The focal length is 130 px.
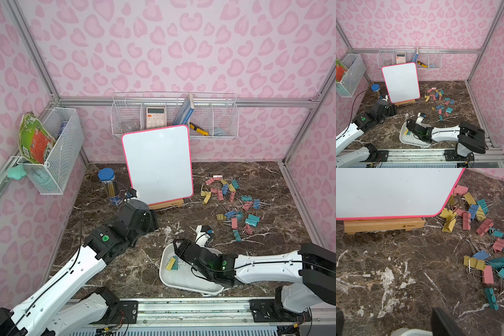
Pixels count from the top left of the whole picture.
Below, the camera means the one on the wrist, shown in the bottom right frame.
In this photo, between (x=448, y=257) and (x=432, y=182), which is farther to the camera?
(x=448, y=257)

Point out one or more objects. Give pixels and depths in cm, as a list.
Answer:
- wooden stand (385, 225): 28.1 cm

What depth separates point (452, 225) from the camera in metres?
0.436

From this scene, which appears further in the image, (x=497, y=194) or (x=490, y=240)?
(x=497, y=194)

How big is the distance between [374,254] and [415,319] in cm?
16.7

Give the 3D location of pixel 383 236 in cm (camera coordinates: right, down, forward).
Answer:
(-9.5, -3.7, 33.6)

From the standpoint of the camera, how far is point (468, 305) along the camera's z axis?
0.416 metres

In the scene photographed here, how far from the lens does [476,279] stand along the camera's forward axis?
45.6 cm

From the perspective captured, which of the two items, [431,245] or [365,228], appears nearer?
[365,228]

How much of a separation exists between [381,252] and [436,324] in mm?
251

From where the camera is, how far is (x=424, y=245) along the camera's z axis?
1.292 ft

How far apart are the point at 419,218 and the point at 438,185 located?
8.3 centimetres

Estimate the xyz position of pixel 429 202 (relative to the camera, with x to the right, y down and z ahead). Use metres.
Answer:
(0.021, -0.109, 0.320)

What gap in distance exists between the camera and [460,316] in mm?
395

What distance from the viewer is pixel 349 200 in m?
0.220

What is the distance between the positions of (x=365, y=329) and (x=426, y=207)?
0.933 ft

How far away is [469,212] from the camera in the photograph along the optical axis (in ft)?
1.538

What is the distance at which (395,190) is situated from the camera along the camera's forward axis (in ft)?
0.832
